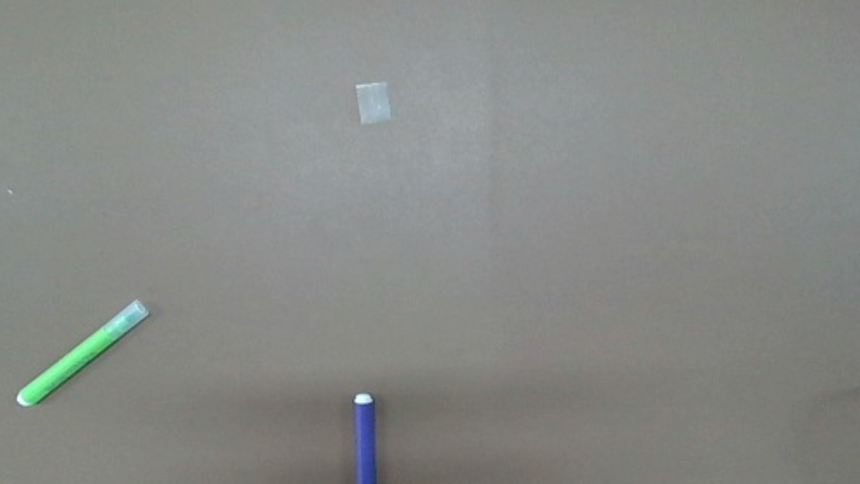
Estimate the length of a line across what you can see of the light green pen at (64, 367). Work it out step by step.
Actual size ≈ 13.6 cm
Opposite edges: (19, 403), (145, 306)
Apparent size = √((145 − 19)² + (403 − 306)²) = 159 px
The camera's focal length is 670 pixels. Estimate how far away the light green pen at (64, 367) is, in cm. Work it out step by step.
Depth = focal length × actual size ÷ apparent size = 670 × 13.6 ÷ 159 = 57.3 cm
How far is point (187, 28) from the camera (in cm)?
51.5
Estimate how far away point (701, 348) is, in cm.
54.5
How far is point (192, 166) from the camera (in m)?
0.530
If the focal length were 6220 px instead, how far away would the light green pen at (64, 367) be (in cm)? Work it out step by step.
Depth = focal length × actual size ÷ apparent size = 6220 × 13.6 ÷ 159 = 532.0 cm
